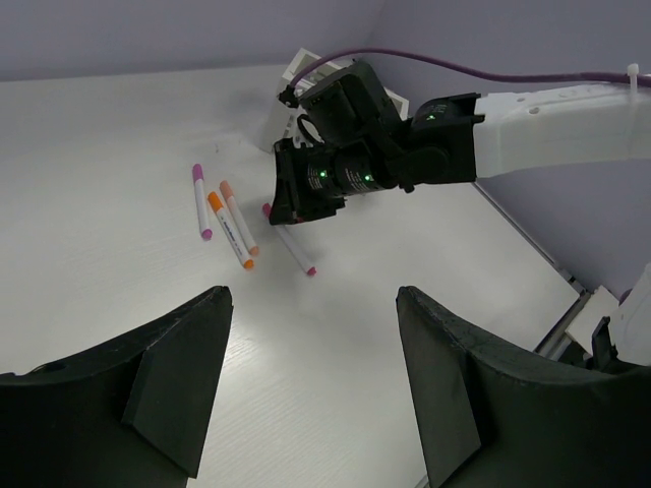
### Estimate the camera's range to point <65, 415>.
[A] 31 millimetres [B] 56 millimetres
B

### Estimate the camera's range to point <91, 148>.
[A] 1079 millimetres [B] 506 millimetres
B

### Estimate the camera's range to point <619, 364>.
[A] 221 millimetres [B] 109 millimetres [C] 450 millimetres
C

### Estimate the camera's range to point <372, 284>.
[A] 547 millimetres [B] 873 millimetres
A

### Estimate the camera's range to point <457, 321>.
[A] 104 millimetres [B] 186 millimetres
A

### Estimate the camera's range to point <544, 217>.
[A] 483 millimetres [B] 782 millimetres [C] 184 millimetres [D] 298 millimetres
B

